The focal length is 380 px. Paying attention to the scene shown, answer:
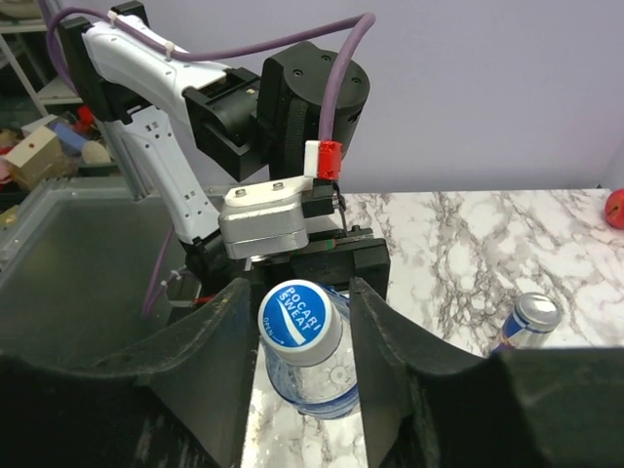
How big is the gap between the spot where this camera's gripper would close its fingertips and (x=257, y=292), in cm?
9.5

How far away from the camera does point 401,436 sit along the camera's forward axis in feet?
0.205

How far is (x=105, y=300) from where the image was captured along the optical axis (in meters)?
0.691

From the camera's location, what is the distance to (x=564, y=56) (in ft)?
2.183

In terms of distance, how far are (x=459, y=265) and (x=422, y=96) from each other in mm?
328

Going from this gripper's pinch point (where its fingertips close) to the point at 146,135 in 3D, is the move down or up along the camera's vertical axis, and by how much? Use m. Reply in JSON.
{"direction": "up", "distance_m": 0.150}

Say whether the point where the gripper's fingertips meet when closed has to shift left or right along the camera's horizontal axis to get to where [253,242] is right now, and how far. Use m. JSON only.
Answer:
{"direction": "left", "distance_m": 0.025}

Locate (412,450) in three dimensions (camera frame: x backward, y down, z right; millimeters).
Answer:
(-63, 36, 16)

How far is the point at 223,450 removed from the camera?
106 mm

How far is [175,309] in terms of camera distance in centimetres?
66.8

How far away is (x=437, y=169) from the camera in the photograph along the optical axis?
84.8cm

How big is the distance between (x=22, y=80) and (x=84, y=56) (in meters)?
2.218

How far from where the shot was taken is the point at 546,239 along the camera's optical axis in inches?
28.58

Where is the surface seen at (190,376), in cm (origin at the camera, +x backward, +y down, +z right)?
(-8.0, 3.0, -2.6)

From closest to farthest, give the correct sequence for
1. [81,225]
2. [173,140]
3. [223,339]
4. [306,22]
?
[223,339]
[173,140]
[306,22]
[81,225]

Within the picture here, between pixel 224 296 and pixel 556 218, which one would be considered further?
pixel 556 218

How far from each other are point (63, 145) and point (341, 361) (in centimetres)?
220.9

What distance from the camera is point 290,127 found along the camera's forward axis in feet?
0.817

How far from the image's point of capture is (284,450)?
50.1cm

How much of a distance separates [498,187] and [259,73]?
584 millimetres

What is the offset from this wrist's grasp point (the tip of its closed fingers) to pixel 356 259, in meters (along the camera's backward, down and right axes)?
(-0.082, -0.005, 0.031)

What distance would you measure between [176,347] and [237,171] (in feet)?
0.816

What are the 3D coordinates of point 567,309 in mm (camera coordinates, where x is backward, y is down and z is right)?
(-617, 120, 413)

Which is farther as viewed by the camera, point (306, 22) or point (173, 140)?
point (306, 22)

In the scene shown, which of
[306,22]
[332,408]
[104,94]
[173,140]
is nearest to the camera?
[332,408]

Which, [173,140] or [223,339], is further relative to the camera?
[173,140]

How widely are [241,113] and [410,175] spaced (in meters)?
0.620
